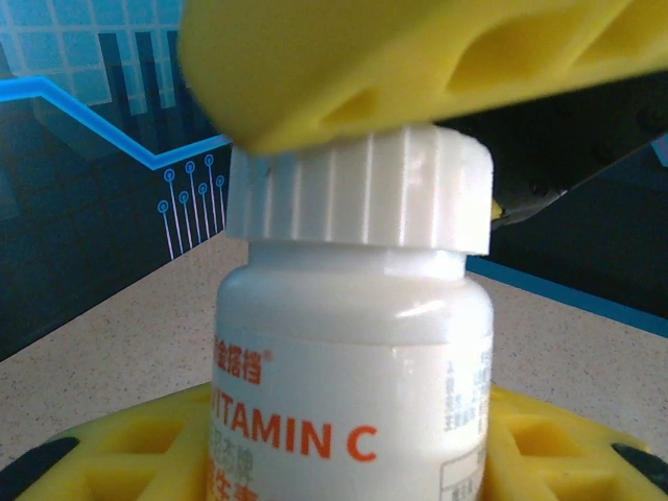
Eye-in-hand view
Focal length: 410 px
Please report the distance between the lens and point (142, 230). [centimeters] Maybe 52.7 centimeters.
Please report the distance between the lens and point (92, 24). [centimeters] Maybe 39.6 centimeters.
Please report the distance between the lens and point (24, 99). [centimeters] Maybe 36.6 centimeters.
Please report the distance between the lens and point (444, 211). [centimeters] Maybe 5.0 centimeters.
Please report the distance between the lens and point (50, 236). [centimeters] Maybe 42.4 centimeters.
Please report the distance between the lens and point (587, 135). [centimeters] Maybe 10.4 centimeters.
